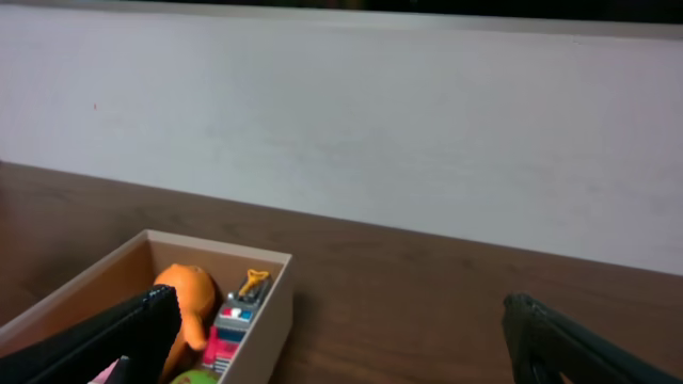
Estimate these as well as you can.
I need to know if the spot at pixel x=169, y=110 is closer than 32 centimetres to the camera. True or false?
false
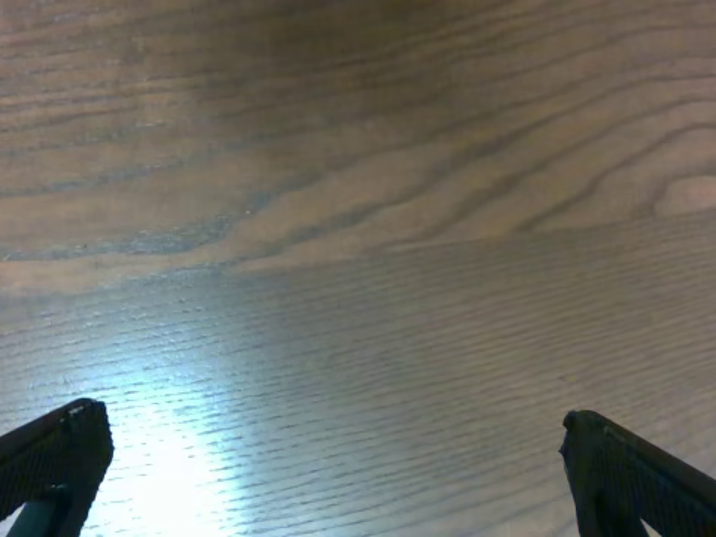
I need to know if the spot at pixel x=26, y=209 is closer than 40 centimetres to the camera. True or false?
true
